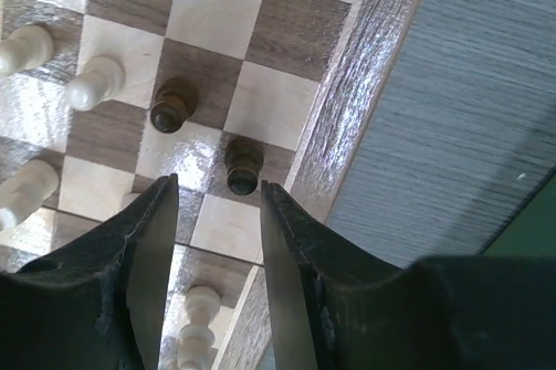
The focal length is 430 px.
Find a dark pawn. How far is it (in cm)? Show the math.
Location: (243, 154)
Edge pixels: (227, 166), (261, 166)
Apparent size = 261 − 227 = 34 px
Actual size ≈ 1.3 cm
Distance from the camera = focal length × actual size / apparent size = 430 × 1.3 / 34 = 16.4 cm
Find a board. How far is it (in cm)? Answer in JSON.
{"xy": [285, 40], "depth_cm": 15.7}
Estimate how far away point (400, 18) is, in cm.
15.1
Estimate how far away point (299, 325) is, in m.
0.07
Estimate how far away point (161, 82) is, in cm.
16.6
